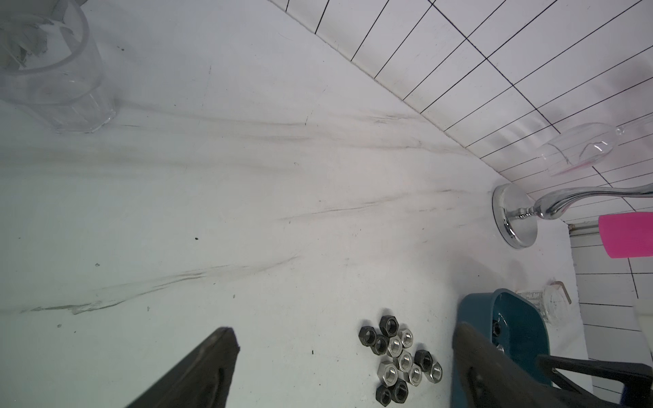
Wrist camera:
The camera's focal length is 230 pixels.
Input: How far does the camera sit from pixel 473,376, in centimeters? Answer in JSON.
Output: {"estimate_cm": 7.7}
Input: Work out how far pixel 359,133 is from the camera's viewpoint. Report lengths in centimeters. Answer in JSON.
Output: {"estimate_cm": 39.3}
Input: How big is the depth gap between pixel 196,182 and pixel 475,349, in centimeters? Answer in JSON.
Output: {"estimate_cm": 18.0}
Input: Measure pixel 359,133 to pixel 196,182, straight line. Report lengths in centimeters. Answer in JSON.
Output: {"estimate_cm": 25.7}
